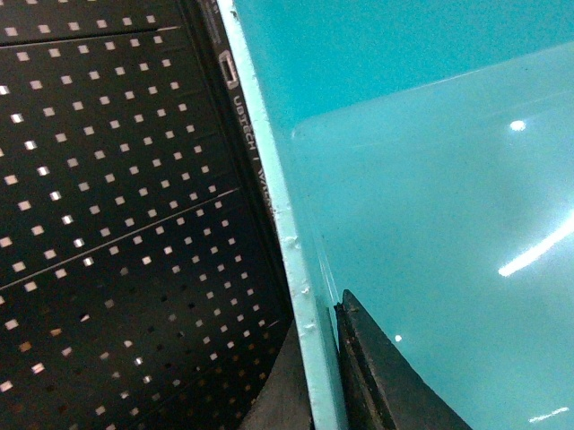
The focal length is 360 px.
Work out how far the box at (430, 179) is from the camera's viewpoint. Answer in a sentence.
The distance between the camera and the box at (430, 179) comes out to 17.6cm.
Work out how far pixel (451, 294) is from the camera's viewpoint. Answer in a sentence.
The distance between the camera and pixel (451, 294) comes out to 16.7cm.
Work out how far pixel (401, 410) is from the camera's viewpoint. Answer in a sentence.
The distance between the camera and pixel (401, 410) comes out to 6.4cm.
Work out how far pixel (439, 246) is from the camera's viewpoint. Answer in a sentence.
The distance between the camera and pixel (439, 246) comes out to 17.0cm.
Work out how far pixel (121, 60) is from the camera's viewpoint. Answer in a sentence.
The distance between the camera and pixel (121, 60) comes out to 51.7cm.
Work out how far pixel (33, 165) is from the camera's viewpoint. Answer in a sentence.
The distance between the camera and pixel (33, 165) comes out to 44.4cm.
